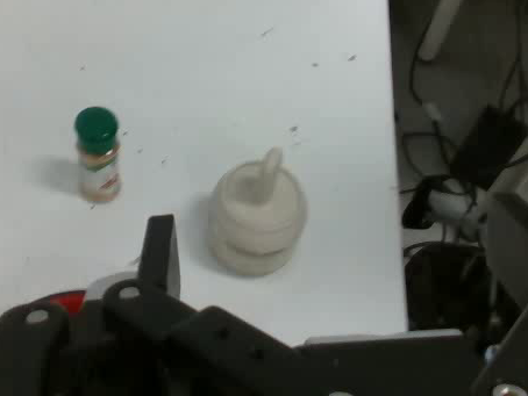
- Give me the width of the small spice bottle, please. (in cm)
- 3.2 cm, roughly.
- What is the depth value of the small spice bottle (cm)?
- Estimated at 57.5 cm.
